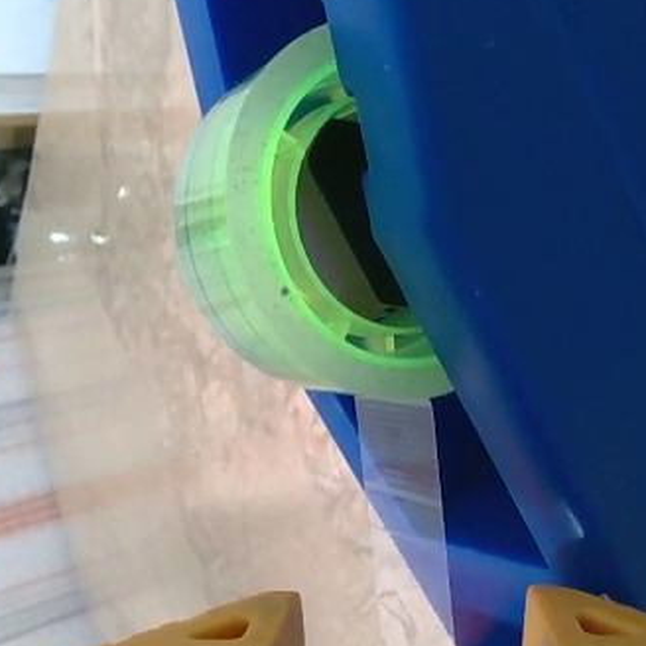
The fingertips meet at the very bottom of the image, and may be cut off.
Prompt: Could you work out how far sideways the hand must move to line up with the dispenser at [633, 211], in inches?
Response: 0.9 inches right

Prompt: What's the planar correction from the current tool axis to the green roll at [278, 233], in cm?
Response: 1.4 centimetres left, 4.7 centimetres up

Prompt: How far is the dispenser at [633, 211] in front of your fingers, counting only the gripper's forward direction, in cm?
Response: 1.3 centimetres

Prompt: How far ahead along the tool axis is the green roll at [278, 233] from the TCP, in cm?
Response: 0.7 centimetres

